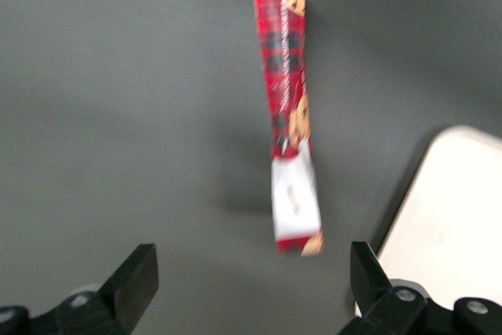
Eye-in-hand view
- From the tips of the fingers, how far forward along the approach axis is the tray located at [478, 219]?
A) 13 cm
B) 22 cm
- B) 22 cm
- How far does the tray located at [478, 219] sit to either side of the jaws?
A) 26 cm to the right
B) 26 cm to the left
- A) 26 cm to the right
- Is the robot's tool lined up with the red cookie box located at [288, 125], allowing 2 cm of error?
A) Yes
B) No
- B) No
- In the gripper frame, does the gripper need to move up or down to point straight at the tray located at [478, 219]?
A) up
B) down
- B) down
